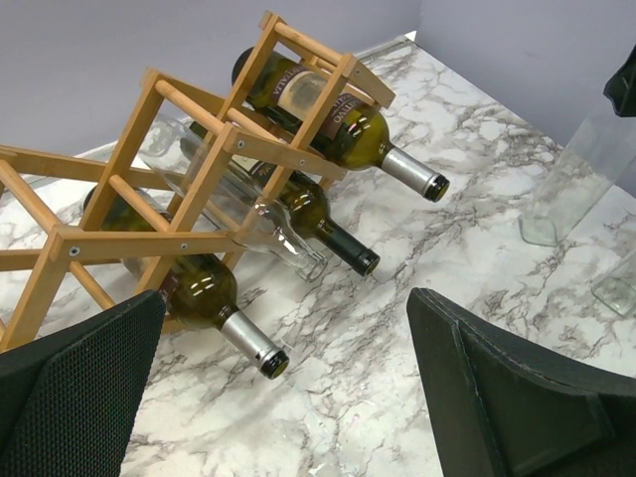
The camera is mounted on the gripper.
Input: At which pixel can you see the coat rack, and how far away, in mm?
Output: I can't answer that: there isn't a coat rack in the photo.
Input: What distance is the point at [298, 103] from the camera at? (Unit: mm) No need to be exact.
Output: around 476mm
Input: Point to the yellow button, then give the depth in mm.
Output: I can't spot any yellow button.
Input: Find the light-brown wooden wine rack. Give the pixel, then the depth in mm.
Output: [71, 243], 283mm
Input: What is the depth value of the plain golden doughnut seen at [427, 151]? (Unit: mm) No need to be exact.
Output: I can't spot any plain golden doughnut.
